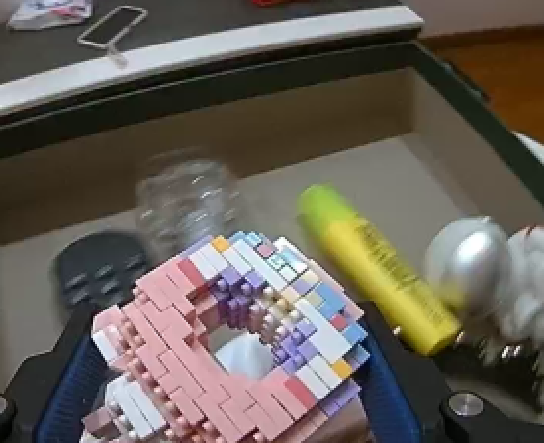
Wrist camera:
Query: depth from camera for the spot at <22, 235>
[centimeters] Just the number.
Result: 22.2
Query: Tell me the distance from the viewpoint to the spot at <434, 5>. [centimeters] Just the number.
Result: 157.4
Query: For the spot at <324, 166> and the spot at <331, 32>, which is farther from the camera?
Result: spot at <331, 32>
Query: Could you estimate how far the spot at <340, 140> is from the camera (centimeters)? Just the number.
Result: 28.5
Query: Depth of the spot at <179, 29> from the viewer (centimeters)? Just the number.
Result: 93.7
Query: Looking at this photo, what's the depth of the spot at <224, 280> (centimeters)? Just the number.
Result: 11.4
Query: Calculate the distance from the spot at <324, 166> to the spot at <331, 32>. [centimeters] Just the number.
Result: 80.4
